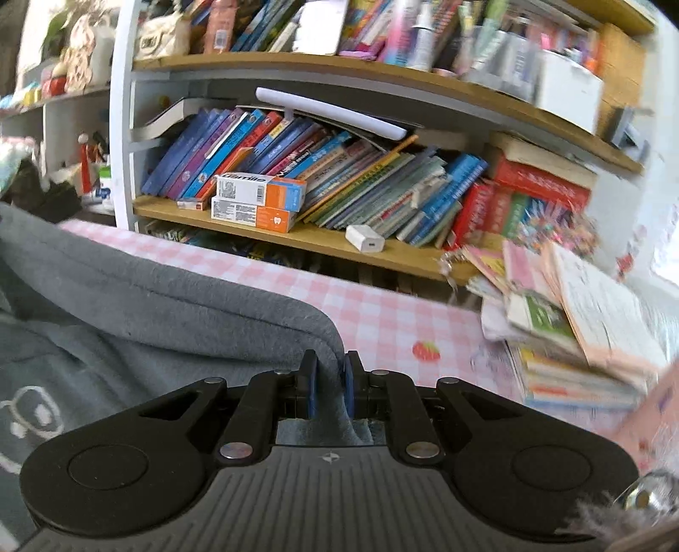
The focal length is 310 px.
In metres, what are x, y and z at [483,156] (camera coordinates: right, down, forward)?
(0.311, -0.252, 0.543)

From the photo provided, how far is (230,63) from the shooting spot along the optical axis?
396 mm

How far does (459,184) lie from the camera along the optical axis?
47.8 centimetres

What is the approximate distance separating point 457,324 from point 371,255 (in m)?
0.169

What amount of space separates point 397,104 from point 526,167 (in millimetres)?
266

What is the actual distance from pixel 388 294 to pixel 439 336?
0.111m

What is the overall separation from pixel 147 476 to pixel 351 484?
3.7cm

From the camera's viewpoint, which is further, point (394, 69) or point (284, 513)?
point (394, 69)

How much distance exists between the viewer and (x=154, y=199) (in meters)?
0.585

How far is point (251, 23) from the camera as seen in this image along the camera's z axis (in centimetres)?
39.7

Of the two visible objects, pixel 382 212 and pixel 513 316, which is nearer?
pixel 513 316

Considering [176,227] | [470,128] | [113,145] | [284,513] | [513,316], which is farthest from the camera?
[176,227]

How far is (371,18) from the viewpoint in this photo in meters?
0.368

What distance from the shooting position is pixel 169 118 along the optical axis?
464 millimetres

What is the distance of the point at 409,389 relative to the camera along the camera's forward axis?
84mm

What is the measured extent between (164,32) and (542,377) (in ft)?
2.528

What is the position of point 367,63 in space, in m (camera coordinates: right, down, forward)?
(0.054, -0.296, 0.354)

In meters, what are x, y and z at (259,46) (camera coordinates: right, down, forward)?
(-0.115, -0.397, 0.417)

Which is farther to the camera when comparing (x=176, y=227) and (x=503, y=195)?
(x=176, y=227)

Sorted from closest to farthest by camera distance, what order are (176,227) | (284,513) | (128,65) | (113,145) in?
(284,513) < (128,65) < (113,145) < (176,227)

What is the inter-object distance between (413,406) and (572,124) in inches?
19.36

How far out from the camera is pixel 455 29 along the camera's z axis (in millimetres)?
350

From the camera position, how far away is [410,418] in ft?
0.222
